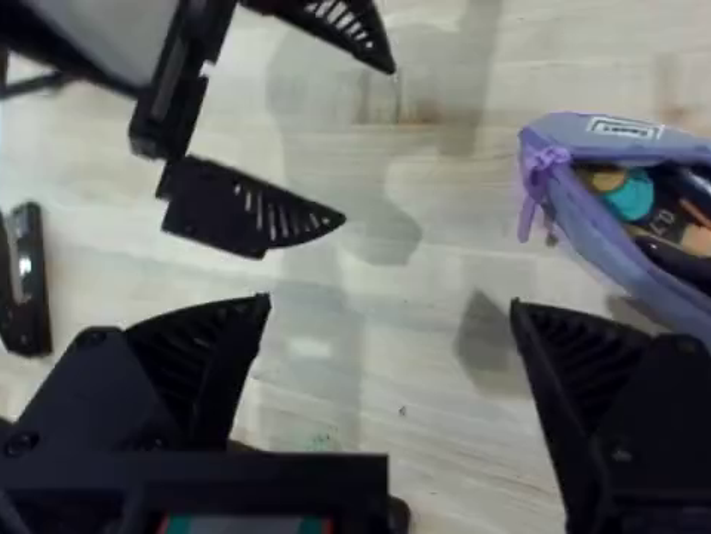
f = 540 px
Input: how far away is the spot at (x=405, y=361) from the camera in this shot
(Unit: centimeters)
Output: 41.9 cm
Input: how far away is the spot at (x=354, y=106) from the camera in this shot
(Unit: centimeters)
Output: 45.0 cm
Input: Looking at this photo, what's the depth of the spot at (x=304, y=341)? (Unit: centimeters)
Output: 46.8 cm
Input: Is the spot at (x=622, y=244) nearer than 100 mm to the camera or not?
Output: no
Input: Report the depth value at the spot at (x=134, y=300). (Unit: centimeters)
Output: 58.3 cm
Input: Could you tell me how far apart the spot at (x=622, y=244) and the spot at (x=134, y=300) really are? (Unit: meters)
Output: 0.489 m
